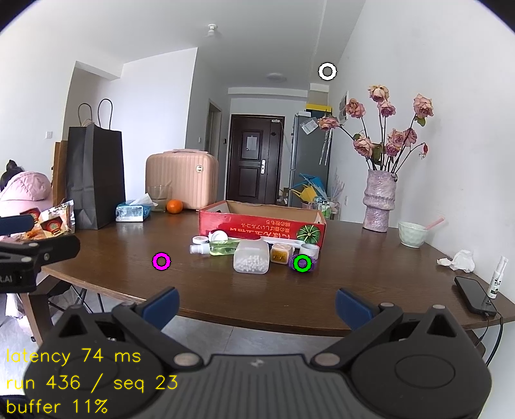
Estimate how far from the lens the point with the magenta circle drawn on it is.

44.8 centimetres

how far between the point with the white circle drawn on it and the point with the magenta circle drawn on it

371.9 centimetres

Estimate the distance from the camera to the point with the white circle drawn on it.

291.5 centimetres

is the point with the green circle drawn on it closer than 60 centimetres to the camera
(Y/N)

Y

